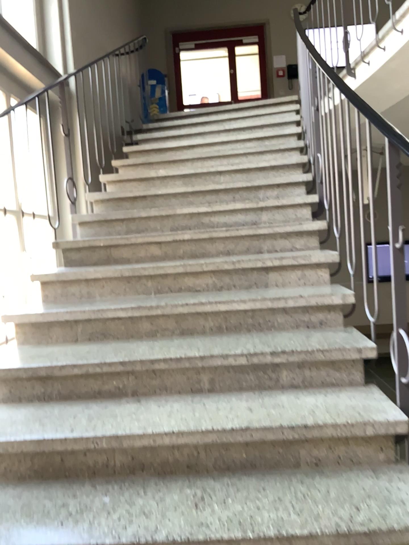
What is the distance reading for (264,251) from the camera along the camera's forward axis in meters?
2.55

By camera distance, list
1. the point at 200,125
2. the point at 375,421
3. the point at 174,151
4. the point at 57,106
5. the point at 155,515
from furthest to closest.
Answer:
the point at 200,125, the point at 174,151, the point at 57,106, the point at 375,421, the point at 155,515

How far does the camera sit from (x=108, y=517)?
1.28 metres

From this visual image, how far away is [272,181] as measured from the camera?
3.25 m

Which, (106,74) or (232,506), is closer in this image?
(232,506)

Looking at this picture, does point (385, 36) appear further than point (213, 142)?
No

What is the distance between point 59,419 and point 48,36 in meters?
3.30

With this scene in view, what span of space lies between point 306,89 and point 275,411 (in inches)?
81.2

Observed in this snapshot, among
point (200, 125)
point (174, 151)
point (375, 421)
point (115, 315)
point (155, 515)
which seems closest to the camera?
point (155, 515)

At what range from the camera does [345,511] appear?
1264 millimetres

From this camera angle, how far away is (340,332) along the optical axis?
192cm

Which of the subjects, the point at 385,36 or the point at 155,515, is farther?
the point at 385,36

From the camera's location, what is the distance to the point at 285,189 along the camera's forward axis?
315 centimetres

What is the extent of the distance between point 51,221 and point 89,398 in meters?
1.36

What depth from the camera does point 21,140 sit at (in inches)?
127

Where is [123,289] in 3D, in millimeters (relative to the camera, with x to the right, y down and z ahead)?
(-409, 118, 2348)

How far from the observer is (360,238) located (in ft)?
6.14

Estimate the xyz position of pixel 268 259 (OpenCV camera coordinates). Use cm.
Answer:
(35, -4, 247)

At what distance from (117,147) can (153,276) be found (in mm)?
2343

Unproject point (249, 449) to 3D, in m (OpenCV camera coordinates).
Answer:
(0.15, 0.60, 1.50)

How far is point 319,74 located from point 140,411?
213cm

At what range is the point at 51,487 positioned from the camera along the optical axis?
1.47m

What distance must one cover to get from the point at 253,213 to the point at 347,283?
857 mm
